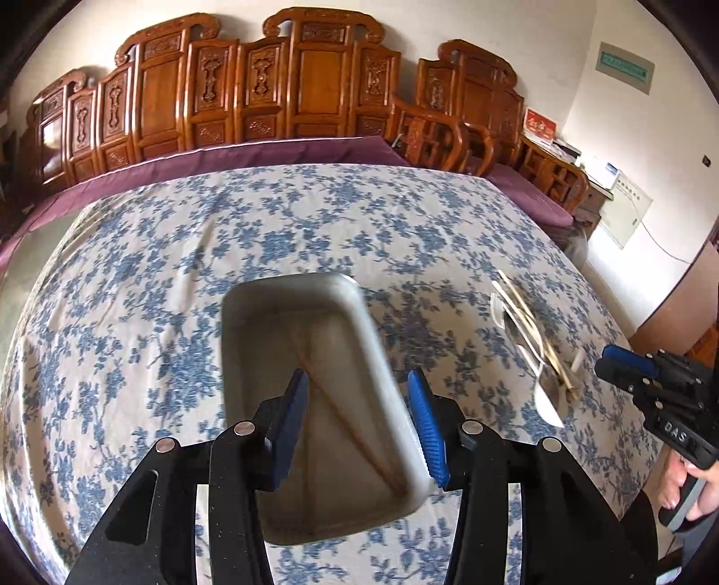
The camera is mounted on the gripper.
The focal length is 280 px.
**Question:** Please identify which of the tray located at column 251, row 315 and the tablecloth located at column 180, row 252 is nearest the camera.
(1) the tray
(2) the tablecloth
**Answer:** 1

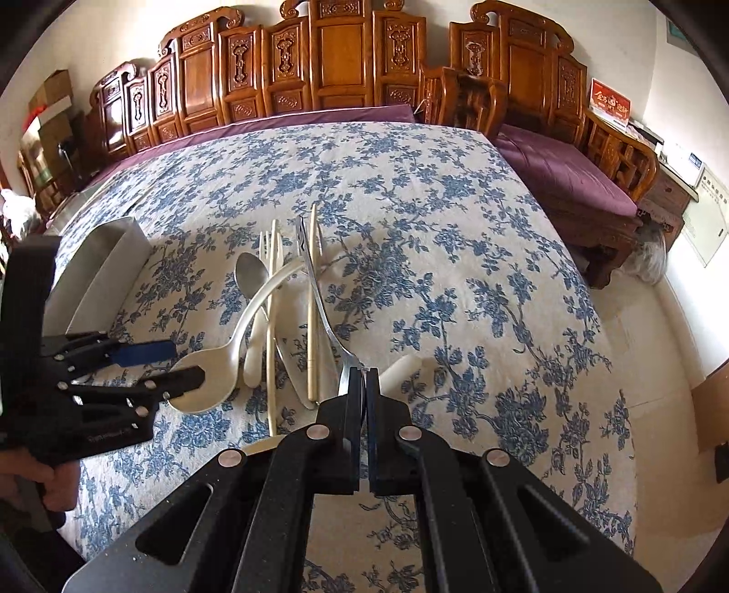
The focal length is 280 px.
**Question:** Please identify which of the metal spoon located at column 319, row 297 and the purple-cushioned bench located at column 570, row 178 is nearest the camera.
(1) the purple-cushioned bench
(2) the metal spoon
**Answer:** 2

